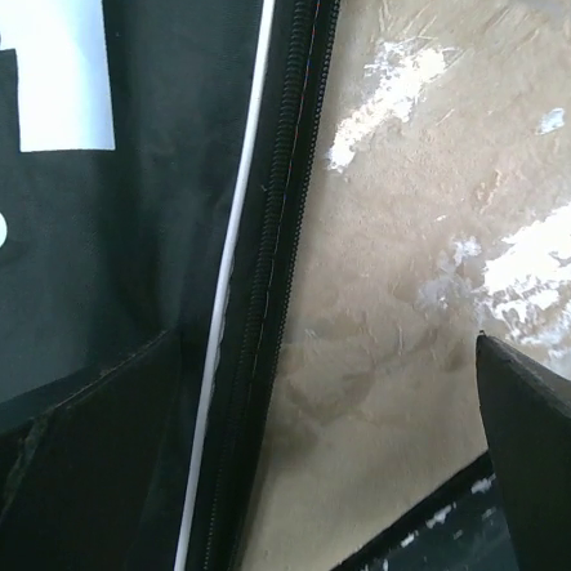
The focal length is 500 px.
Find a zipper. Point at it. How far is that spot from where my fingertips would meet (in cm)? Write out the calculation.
Where the fingertips would meet: at (325, 349), depth ≈ 14.8 cm
Zipper: at (315, 17), depth ≈ 15.3 cm
Forward = object depth - fingertip depth = 15.3 - 14.8 = 0.5 cm
Right of the fingertips ≈ -0.4 cm
Down from the fingertips ≈ -10.1 cm
Total distance = sqrt(forward^2 + right^2 + down^2) = sqrt(0.5^2 + (-0.4)^2 + (-10.1)^2) = 10.1 cm
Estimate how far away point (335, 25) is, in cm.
15.9
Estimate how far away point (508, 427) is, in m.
0.118
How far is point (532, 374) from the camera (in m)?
0.111
